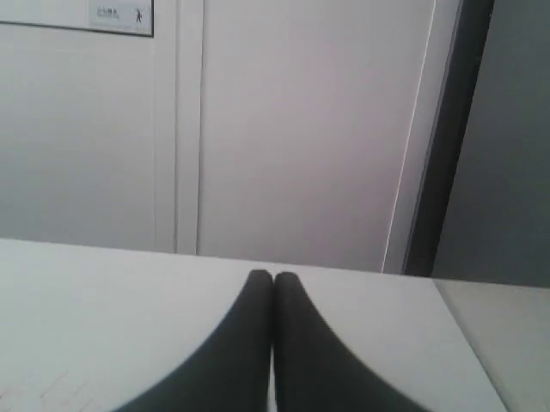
**Question:** What's the depth to the point at 438,99? Measure in centimetres. Use a full sentence.
**Answer:** The camera is separated from the point at 438,99 by 101.1 cm.

**Question:** Where along the depth axis is the point at 198,156, counting from the camera? Measure in centimetres. Use a full sentence.
**Answer:** The distance from the camera to the point at 198,156 is 112.8 cm.

**Question:** The point at 219,19 — depth? Measure in centimetres. Use a full sentence.
**Answer:** The distance between the camera and the point at 219,19 comes out to 103.1 cm.

**Question:** Depth reading at the point at 324,206? Measure in centimetres. Use a full sentence.
**Answer:** Judging by eye, the point at 324,206 is 112.3 cm from the camera.

**Question:** What distance is the point at 223,68 from the camera at? Measure in centimetres. Use a full sentence.
**Answer:** The distance between the camera and the point at 223,68 comes out to 106.0 cm.

